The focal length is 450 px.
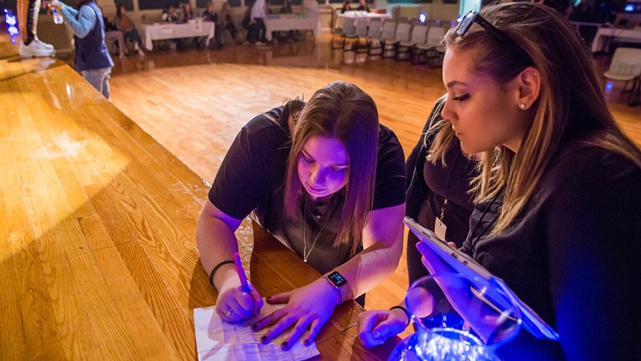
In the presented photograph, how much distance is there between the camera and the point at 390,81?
298 inches

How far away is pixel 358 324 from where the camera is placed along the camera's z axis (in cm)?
107

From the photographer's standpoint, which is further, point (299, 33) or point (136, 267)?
point (299, 33)

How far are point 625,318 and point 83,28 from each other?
4765 millimetres

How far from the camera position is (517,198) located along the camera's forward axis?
84cm

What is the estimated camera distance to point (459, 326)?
76 centimetres

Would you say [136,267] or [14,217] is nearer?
[136,267]

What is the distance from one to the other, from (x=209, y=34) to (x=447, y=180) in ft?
34.5

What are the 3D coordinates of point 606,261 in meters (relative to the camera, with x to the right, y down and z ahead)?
(0.41, 0.12, 0.66)

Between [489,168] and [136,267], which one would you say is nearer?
[489,168]

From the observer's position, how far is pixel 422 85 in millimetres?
7344

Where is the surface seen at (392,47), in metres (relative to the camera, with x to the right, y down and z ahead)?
(1.73, -3.22, 10.96)

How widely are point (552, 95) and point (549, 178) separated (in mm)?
142

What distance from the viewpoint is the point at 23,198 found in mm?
1836

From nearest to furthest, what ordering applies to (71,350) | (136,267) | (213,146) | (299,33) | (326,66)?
(71,350)
(136,267)
(213,146)
(326,66)
(299,33)

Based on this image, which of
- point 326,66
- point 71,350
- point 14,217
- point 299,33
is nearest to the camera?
point 71,350

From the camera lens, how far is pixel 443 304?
0.79m

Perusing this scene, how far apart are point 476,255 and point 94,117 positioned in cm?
289

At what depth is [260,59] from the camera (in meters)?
9.84

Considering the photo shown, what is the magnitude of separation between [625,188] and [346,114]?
62 cm

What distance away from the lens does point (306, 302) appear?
1.09 meters

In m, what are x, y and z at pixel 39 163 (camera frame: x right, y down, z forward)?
(-1.40, -0.08, 2.23)

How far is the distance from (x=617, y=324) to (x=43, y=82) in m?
4.87
